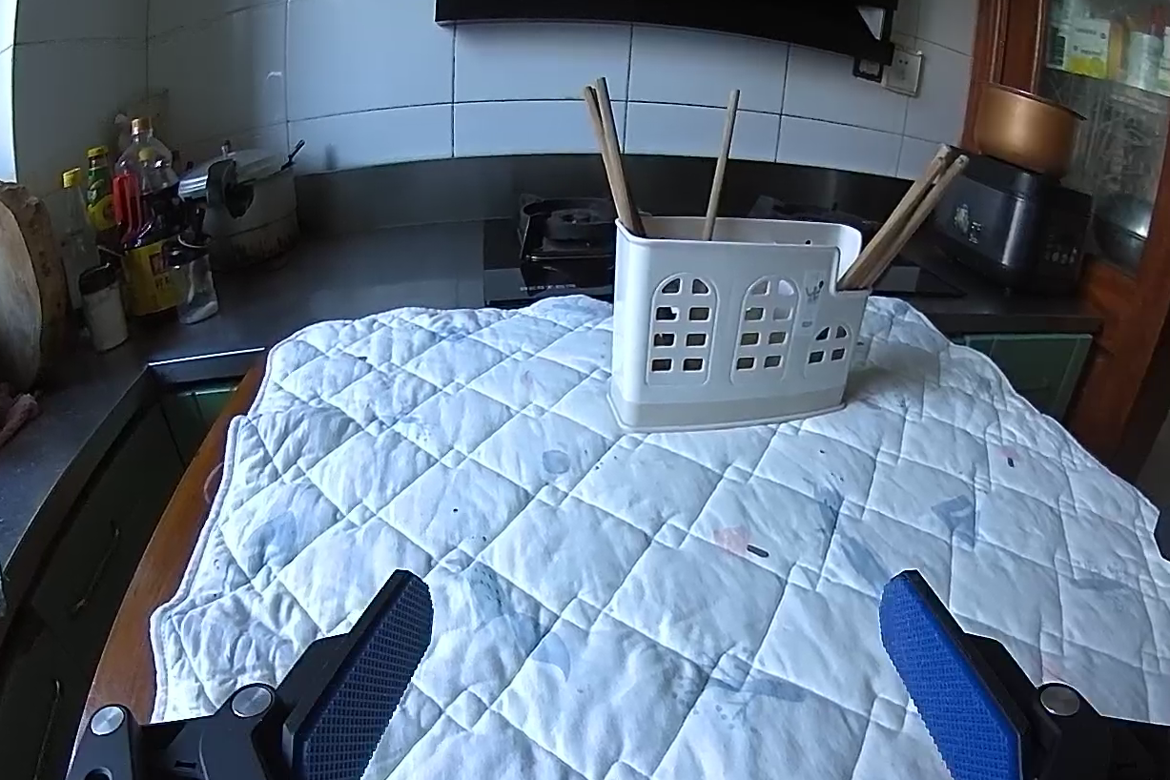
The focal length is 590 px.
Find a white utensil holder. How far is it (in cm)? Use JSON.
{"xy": [736, 328], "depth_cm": 39.9}
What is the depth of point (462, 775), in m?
0.20
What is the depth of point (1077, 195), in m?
0.82
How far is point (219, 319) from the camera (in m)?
0.61
